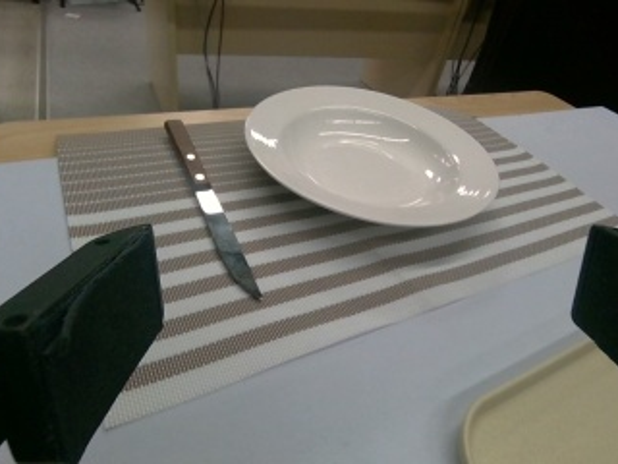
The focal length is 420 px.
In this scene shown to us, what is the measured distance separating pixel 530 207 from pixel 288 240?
236 mm

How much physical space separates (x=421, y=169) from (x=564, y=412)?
223 mm

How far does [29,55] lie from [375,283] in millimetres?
2328

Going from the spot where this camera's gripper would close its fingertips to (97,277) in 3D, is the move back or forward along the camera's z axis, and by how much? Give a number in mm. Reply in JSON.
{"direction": "back", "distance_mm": 42}

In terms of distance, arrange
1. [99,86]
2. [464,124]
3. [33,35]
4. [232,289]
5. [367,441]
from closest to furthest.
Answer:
[367,441], [232,289], [464,124], [99,86], [33,35]

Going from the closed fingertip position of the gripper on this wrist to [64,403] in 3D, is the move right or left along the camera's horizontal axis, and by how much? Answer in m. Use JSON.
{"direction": "left", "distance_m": 0.048}

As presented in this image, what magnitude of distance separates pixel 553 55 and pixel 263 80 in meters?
1.26

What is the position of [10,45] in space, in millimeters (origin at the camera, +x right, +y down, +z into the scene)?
(-1418, -887, 2027)

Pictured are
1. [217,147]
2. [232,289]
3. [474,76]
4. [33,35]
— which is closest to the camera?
[232,289]

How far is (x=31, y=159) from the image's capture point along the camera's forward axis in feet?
1.05

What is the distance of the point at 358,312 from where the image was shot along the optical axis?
25.7 centimetres

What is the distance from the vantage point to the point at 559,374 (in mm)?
239

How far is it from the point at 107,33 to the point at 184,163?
245.2cm

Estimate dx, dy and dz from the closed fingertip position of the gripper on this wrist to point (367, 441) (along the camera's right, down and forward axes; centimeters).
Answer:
(1.5, 9.8, 8.8)

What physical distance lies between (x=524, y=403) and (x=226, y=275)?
0.18 m

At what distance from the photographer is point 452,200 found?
319mm

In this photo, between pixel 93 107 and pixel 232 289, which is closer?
pixel 232 289

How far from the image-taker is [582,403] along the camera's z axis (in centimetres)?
22.8

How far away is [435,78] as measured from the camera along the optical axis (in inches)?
75.23

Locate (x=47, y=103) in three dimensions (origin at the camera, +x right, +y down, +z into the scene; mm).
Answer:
(-1035, -509, 1683)

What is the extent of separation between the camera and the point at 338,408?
209 mm

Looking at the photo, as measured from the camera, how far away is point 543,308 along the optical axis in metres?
0.29

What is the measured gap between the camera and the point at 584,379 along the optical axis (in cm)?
23.9

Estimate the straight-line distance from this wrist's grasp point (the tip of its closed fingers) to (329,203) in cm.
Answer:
17.0

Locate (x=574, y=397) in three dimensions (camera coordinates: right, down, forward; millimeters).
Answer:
(150, 93, 229)

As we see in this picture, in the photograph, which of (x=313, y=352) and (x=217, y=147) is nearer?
(x=313, y=352)

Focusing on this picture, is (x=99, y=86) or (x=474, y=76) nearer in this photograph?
(x=474, y=76)
